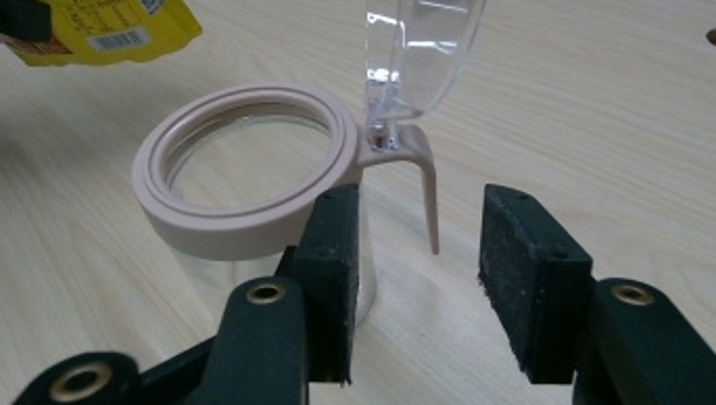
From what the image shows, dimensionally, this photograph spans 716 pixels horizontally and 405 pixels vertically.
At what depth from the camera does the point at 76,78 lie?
0.40 metres

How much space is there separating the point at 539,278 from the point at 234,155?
0.613 ft

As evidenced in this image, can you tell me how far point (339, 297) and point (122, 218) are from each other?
9.60 inches

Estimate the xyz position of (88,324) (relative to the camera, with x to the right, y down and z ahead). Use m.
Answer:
(-0.132, 0.060, 0.228)

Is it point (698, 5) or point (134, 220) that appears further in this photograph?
point (698, 5)

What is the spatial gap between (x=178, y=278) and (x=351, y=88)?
18.8 cm

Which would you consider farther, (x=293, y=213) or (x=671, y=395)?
(x=293, y=213)

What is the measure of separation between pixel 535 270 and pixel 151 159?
0.450 ft

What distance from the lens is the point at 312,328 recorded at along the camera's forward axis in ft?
0.25

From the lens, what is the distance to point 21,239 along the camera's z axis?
10.77 inches

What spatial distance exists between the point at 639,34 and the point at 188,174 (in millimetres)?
383

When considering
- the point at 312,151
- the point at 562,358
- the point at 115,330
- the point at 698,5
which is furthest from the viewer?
the point at 698,5

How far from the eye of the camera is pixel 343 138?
0.518ft

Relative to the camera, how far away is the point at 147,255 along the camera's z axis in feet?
0.83

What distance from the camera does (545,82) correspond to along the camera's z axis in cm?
33.2

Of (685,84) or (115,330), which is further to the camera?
(685,84)

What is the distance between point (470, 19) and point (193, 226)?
3.80 inches

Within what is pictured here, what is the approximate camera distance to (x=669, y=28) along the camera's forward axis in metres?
0.37

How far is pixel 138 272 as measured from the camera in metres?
0.25

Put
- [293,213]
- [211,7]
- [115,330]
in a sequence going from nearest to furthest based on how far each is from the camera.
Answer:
1. [293,213]
2. [115,330]
3. [211,7]

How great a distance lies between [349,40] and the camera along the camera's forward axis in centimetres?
40.2

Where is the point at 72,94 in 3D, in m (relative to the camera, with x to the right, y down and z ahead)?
(-0.234, -0.089, 0.380)

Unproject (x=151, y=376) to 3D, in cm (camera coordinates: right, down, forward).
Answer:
(-3.0, 2.5, 6.7)
